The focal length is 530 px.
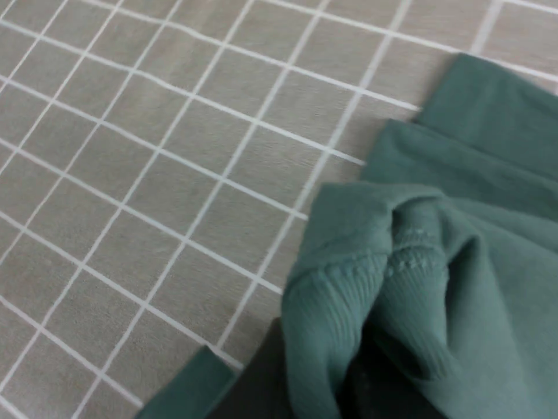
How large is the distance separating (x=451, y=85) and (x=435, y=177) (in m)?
0.057

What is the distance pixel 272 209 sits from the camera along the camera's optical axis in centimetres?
27.7

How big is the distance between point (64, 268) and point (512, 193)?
0.779 feet

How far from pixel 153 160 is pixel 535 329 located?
0.721ft

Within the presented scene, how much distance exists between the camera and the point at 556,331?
0.201 m

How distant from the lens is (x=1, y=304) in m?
0.302

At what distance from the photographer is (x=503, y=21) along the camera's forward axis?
0.284 metres

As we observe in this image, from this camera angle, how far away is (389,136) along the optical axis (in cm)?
26.8

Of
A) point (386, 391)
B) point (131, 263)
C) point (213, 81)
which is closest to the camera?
point (386, 391)

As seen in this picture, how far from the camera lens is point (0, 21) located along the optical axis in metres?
0.411

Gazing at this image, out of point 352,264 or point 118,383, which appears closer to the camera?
point 352,264

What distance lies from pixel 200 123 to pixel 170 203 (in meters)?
0.053

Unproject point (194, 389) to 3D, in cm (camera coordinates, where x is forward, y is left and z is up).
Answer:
(24.8, 4.0, -8.4)

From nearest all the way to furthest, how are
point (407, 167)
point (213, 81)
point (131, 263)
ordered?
point (407, 167)
point (131, 263)
point (213, 81)

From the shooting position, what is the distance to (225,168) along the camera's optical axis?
29.7cm

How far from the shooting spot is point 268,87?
312 millimetres

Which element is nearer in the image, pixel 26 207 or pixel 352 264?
pixel 352 264

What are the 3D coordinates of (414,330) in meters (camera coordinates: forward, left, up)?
(0.097, -0.025, -0.023)

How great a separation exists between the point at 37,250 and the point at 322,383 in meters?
0.270

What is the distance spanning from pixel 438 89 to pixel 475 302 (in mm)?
125

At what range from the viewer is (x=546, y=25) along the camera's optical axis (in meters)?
0.276

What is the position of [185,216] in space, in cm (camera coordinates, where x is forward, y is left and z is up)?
(29.1, 5.1, -0.4)

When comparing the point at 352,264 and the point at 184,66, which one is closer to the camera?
the point at 352,264
